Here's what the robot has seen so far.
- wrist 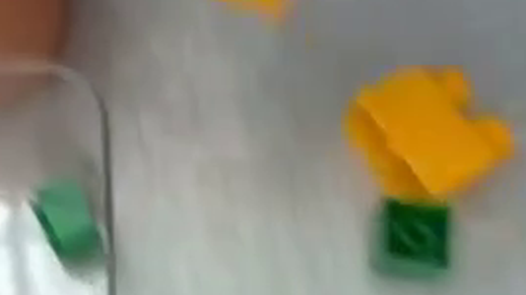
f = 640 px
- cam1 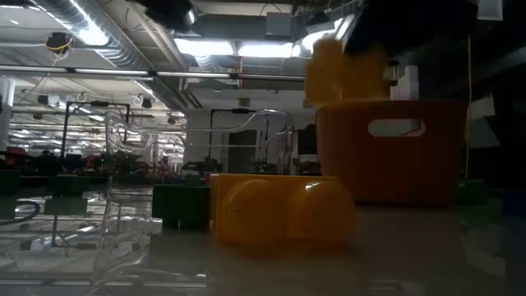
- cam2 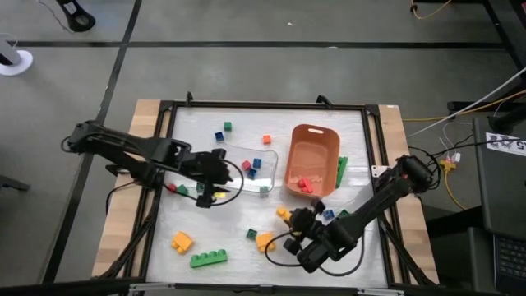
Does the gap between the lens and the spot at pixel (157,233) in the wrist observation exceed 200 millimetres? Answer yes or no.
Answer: Yes.
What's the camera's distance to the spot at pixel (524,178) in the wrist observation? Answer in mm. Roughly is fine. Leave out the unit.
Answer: 366
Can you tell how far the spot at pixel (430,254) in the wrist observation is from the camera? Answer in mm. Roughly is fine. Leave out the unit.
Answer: 319
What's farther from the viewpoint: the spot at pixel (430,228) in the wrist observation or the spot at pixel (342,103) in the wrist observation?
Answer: spot at pixel (342,103) in the wrist observation
